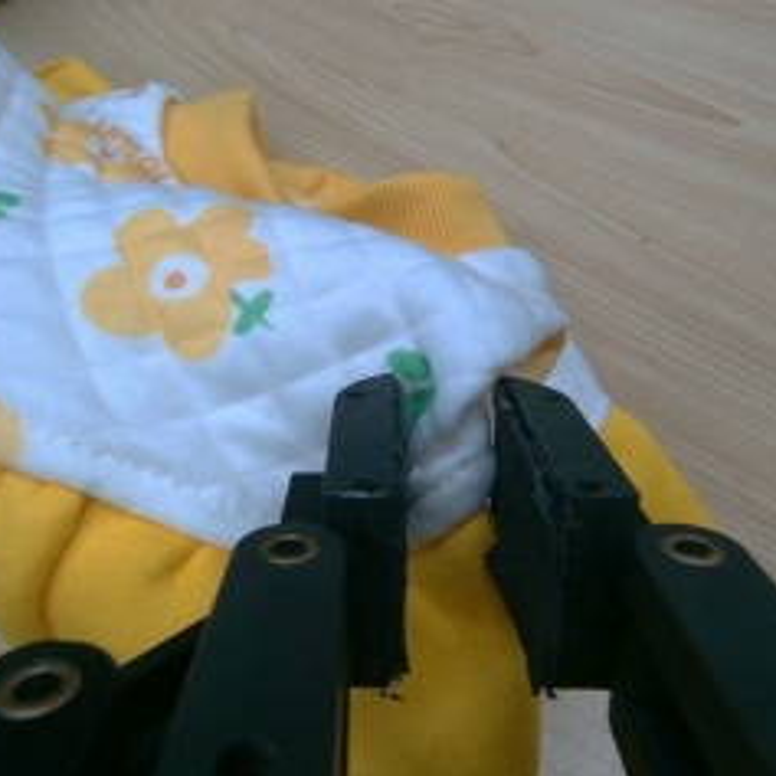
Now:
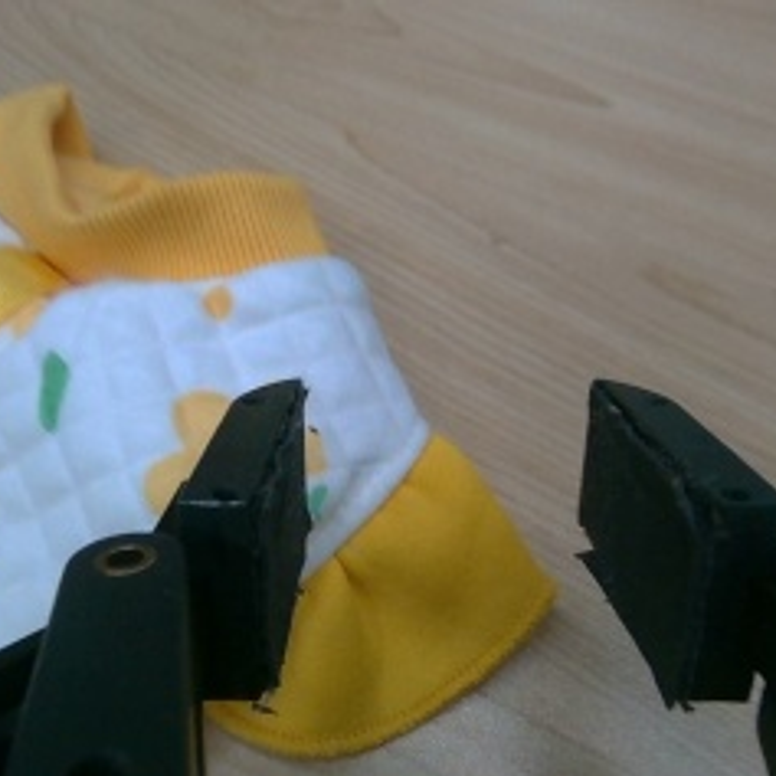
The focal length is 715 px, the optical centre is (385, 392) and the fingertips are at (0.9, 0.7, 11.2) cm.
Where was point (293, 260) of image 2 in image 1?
[484, 250]
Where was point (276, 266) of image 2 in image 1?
[471, 255]
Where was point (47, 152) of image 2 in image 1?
[252, 150]
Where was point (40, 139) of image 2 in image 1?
[245, 138]
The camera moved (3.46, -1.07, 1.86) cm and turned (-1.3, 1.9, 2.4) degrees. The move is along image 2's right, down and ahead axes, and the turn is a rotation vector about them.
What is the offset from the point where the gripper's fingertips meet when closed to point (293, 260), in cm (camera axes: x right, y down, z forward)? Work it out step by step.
Same point in image 1: (484, 250)
Lens distortion: small
With the camera's turn undone = (484, 250) rotated by (1.3, -1.9, -2.4) degrees = (454, 230)
Disparity in x = 454 - 293 = 161 px
Pixels from centre = 454 - 385 = 69 px
Depth = (focal length * move right - pixels from centre * move ahead) / disparity = (715 * 3.46 - 69 * 1.86) / 161 = (2473.9 - 128.34) / 161 = 2345.56 / 161 = 14.6 cm
Right of the camera = (x - centre x) * depth / focal length = (293 - 385) * 14.6 / 715 = -1.9 cm
Down from the camera = (y - centre y) * depth / focal length = (260 - 392) * 14.6 / 715 = -2.7 cm
From the fingertips = (right, down, depth) - fingertips = (-1.9, -2.7, 14.6) - (0.9, 0.7, 11.2) = (-2.8, -3.4, 3.4) cm
Is that point where the fingertips would close? no
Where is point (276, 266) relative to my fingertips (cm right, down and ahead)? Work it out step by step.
Same point in image 1: (471, 255)
Lens distortion: small
With the camera's turn undone = (471, 255) rotated by (1.3, -1.9, -2.4) degrees = (441, 236)
Disparity in x = 441 - 276 = 165 px
Pixels from centre = 441 - 385 = 56 px
Depth = (focal length * move right - pixels from centre * move ahead) / disparity = (715 * 3.46 - 56 * 1.86) / 165 = (2473.9 - 104.16) / 165 = 2369.74 / 165 = 14.4 cm
Right of the camera = (x - centre x) * depth / focal length = (276 - 385) * 14.4 / 715 = -2.2 cm
Down from the camera = (y - centre y) * depth / focal length = (266 - 392) * 14.4 / 715 = -2.5 cm
From the fingertips = (right, down, depth) - fingertips = (-2.2, -2.5, 14.4) - (0.9, 0.7, 11.2) = (-3.1, -3.2, 3.2) cm
Is that point where the fingertips would close? no
